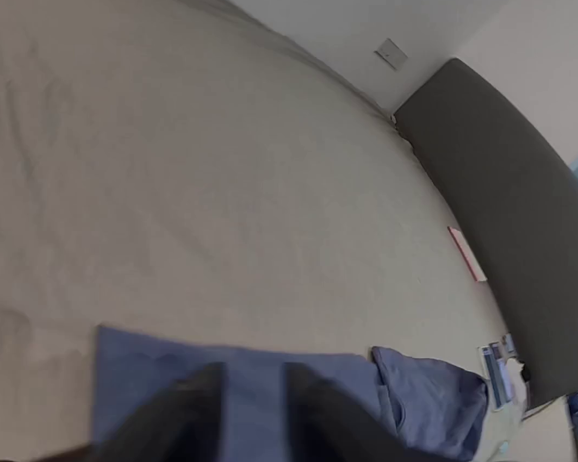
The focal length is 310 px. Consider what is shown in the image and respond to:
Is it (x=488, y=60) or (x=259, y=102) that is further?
(x=488, y=60)

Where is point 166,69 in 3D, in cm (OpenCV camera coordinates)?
(-17.6, -24.2, 39.4)

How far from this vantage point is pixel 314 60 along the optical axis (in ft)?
3.82

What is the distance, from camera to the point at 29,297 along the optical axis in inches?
5.48

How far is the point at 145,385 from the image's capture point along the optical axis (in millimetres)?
162

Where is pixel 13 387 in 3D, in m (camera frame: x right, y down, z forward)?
(-0.145, 0.086, 0.106)

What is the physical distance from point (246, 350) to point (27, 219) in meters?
0.19

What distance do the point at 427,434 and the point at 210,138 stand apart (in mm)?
442

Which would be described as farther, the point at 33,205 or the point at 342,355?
the point at 342,355

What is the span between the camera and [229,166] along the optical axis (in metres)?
0.35

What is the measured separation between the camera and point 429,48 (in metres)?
1.29

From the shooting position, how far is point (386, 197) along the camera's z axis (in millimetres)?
672

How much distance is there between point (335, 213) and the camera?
17.94 inches

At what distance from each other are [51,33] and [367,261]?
1.814ft

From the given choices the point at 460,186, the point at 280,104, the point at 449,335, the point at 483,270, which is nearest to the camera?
the point at 449,335

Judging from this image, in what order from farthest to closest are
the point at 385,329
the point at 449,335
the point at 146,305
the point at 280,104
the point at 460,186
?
1. the point at 460,186
2. the point at 280,104
3. the point at 449,335
4. the point at 385,329
5. the point at 146,305

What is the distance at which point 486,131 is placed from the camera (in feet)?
3.65

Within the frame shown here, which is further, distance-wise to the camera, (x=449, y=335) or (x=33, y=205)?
(x=449, y=335)

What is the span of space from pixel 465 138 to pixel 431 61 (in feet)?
1.63

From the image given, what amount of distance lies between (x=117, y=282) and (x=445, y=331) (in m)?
0.54

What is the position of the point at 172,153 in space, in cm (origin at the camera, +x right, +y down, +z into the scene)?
(-12.0, -8.2, 29.9)

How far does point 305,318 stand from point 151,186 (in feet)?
0.62

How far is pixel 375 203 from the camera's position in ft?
1.97
